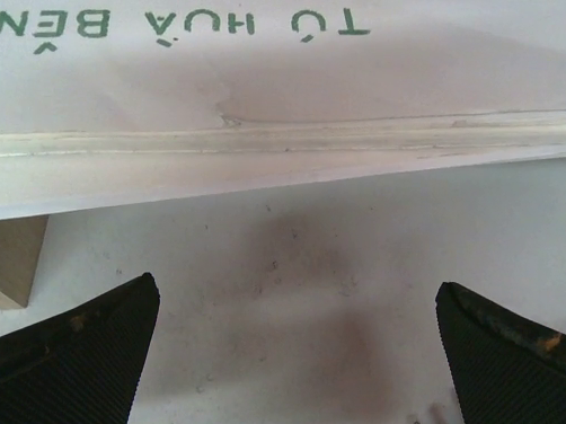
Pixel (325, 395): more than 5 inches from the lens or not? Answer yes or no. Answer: Yes
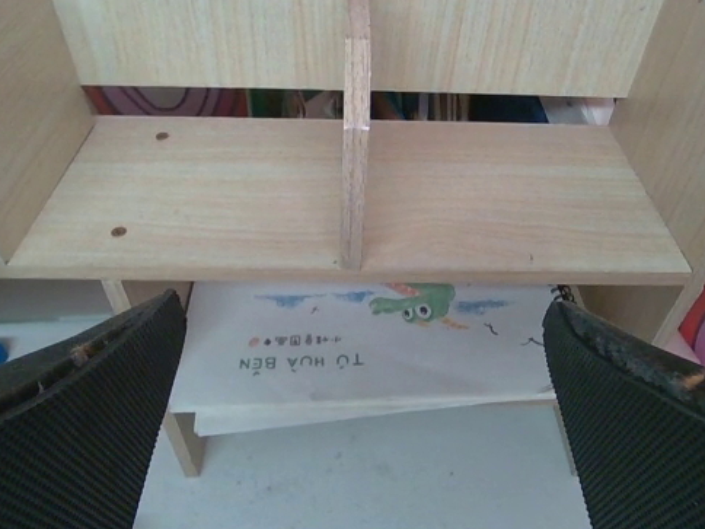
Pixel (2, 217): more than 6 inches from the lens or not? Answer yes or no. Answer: Yes
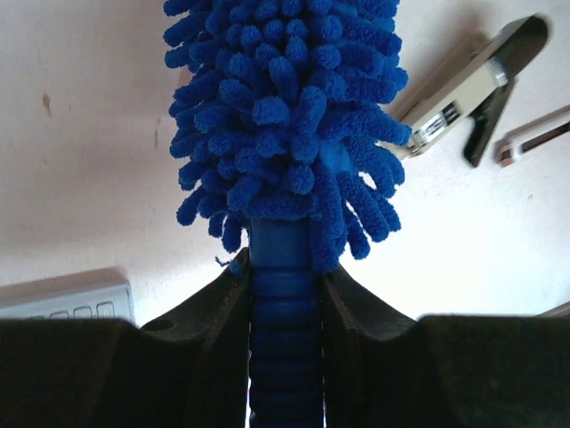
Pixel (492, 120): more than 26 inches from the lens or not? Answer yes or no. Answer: No
